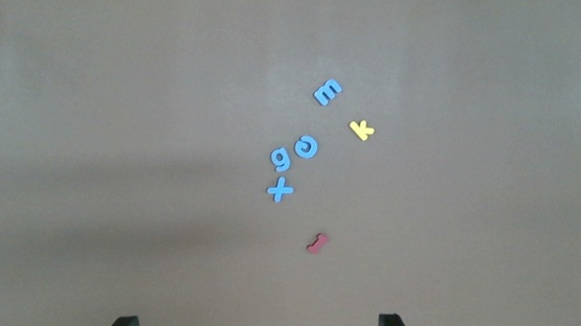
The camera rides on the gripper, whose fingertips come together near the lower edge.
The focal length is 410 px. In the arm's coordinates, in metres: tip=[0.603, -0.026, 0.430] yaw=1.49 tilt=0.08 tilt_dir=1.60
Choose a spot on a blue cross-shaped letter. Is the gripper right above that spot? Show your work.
Blue cross-shaped letter: pixel (278, 190)
Going straight down, the gripper lands at: (251, 183)
Offset right in the picture ≈ 0.039 m
Offset up in the picture ≈ -0.010 m
Picture right, in the arm's axes = (cos(yaw), sin(yaw)) = (cos(1.49), sin(1.49)) = (0.081, 0.997)
Picture up, in the arm's axes = (-sin(yaw), cos(yaw)) = (-0.997, 0.081)
Move = offset right * picture right + offset up * picture up = 0.039 * (0.081, 0.997) + (-0.010) * (-0.997, 0.081) = (0.013, 0.038) m
Target = tip + move = (0.603, -0.026) + (0.013, 0.038) = (0.616, 0.012) m
Length of the move = sqrt(0.013^2 + 0.038^2) = 0.040 m
Lined up (within 0.02 m)? 0.040 >= 0.02, so no
